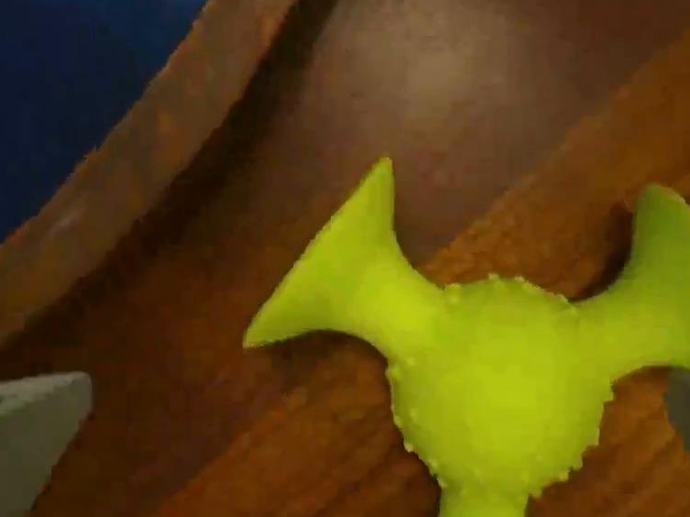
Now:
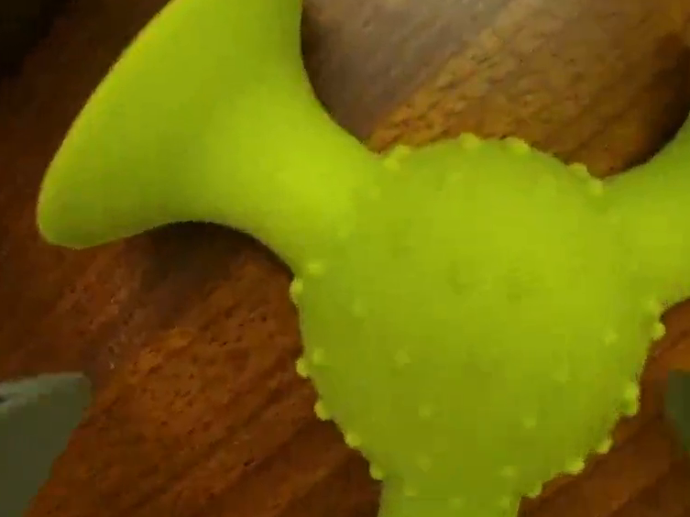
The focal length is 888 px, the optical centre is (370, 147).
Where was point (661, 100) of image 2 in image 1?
[608, 249]
